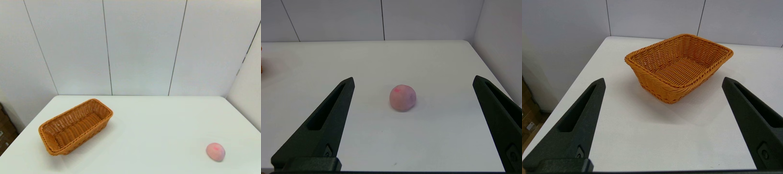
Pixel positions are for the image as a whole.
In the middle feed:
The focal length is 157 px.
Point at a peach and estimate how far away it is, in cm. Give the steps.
Position in the image: (402, 97)
Edge pixels: (389, 98), (416, 98)
Apparent size = 416 - 389 = 27 px
Actual size ≈ 5.8 cm
Depth = focal length * actual size / apparent size = 157 * 5.8 / 27 = 33.7 cm
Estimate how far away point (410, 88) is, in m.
0.333
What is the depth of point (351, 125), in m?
0.319
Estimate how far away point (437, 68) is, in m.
0.486
